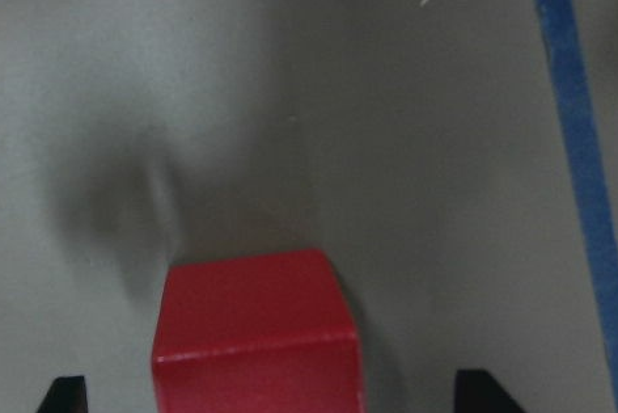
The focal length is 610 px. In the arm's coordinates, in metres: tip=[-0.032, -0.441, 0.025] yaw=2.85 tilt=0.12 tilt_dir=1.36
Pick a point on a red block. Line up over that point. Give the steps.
Red block: at (258, 363)
Going straight down, the gripper lands at: (266, 386)
Offset right in the picture ≈ -0.003 m
Offset up in the picture ≈ 0.016 m
Picture right, in the arm's axes = (cos(yaw), sin(yaw)) = (cos(2.85), sin(2.85)) = (-0.958, 0.287)
Picture up, in the arm's axes = (-sin(yaw), cos(yaw)) = (-0.287, -0.958)
Move = offset right · picture right + offset up · picture up = -0.003 · (-0.958, 0.287) + 0.016 · (-0.287, -0.958) = (-0.002, -0.016) m
Goal = tip + move = (-0.032, -0.441) + (-0.002, -0.016) = (-0.034, -0.457) m
Distance to move = √((-0.002)² + (-0.016)²) = 0.016 m
Lined up before moving (within 0.02 m)? 0.016 < 0.02, so yes
